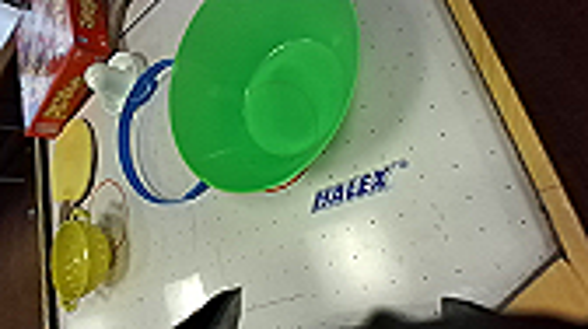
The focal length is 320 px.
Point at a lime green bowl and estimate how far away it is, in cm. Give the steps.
Position in the image: (264, 71)
Edge pixels: (169, 96), (348, 96)
Span in the image = 348 - 169 = 179 px
Real span: about 18.6 cm
Depth = focal length * real span / span in the image = 320 * 18.6 / 179 = 33.3 cm
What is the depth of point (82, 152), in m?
0.60
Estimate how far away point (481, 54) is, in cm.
22.6
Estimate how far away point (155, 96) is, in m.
0.48
